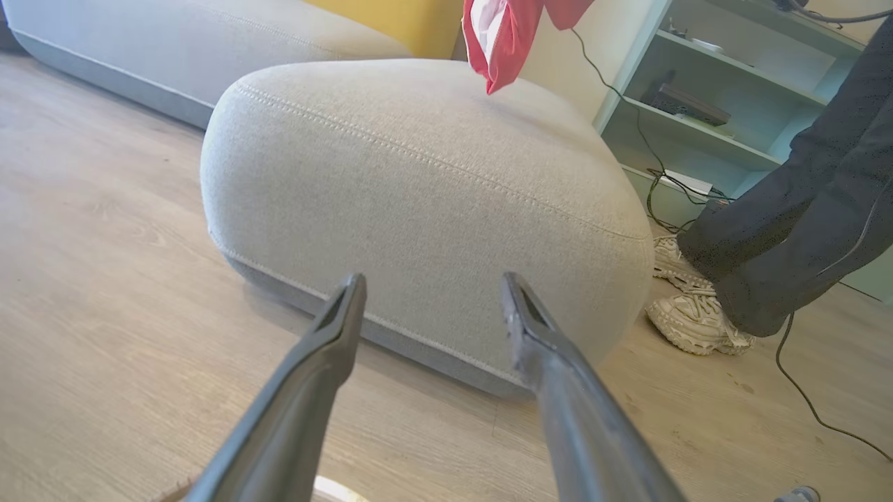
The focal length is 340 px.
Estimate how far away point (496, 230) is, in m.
0.353
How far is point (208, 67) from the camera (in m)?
0.804
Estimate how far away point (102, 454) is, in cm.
33.8
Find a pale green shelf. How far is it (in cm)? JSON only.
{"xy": [704, 91], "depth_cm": 144.0}
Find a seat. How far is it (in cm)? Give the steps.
Position in the image: (418, 175)
Opposite edges: (217, 108), (644, 298)
Apparent span = sqrt((644 - 217)**2 + (298 - 108)**2) = 467 px
Actual span ~ 53.0 cm
Depth = focal length * actual span / apparent span = 340 * 53.0 / 467 = 38.6 cm
